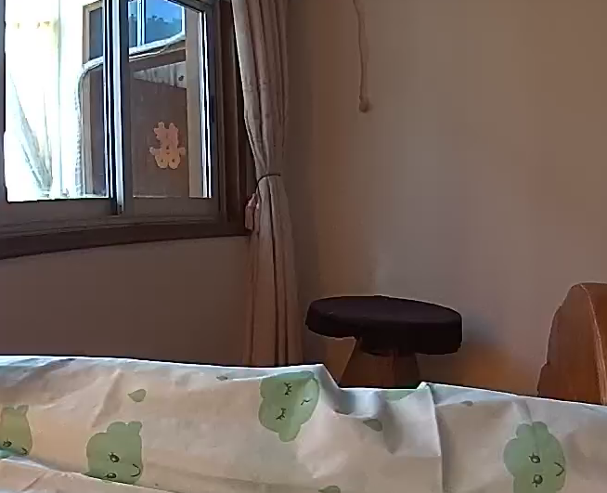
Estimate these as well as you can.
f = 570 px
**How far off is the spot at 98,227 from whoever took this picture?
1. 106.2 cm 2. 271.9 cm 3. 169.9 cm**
3

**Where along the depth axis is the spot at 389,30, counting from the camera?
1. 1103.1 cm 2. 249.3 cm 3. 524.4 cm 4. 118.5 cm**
2

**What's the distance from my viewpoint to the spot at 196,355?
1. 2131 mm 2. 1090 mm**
1

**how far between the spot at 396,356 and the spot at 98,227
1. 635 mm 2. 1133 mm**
2

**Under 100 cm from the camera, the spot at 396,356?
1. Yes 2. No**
2

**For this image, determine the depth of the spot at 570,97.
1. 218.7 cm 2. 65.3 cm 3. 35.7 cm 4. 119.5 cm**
1

